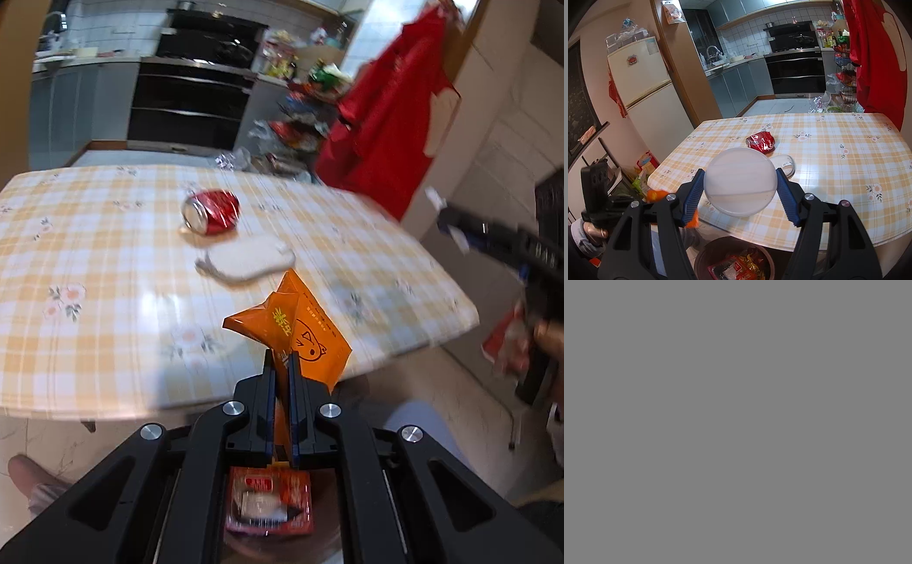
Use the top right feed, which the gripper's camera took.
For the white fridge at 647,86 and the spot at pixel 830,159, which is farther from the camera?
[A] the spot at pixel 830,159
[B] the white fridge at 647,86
B
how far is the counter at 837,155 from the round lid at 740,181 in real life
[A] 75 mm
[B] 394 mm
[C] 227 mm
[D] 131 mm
B
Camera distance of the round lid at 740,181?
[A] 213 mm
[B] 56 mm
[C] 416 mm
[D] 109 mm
D
